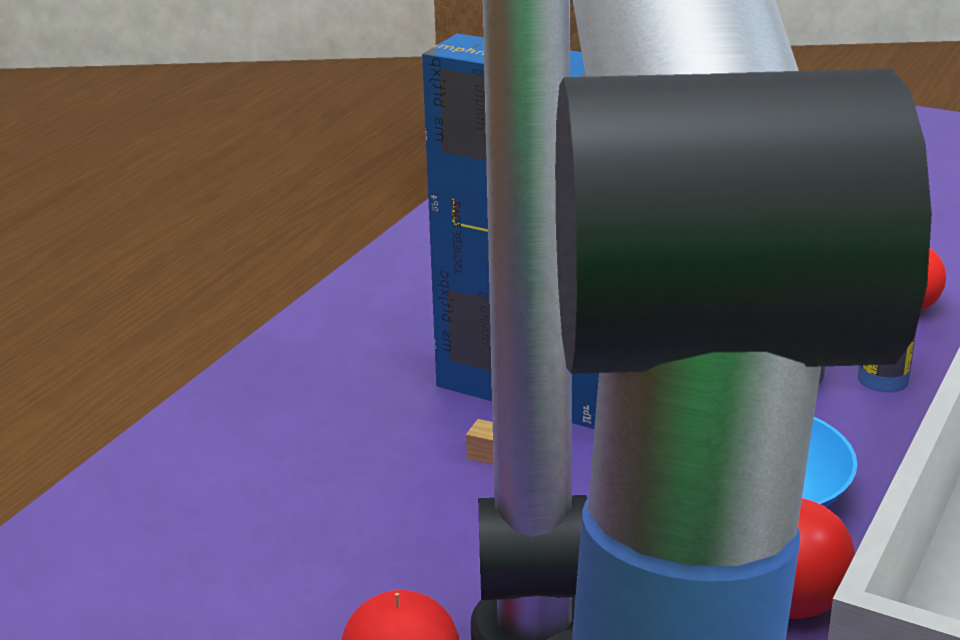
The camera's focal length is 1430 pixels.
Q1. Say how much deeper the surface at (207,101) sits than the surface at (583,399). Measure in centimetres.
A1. About 246.5 centimetres further away.

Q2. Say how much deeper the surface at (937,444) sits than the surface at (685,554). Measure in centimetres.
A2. About 63.7 centimetres further away.

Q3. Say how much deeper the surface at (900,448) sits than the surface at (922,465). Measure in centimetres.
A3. About 22.7 centimetres further away.

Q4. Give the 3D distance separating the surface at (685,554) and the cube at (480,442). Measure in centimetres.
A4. They're about 82.0 centimetres apart.

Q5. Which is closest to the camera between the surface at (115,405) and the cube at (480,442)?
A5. Should be the cube at (480,442).

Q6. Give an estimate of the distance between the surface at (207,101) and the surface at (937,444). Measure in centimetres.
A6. About 293.1 centimetres, straight-line.

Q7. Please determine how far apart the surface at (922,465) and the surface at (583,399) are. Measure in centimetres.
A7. 32.1 centimetres or so.

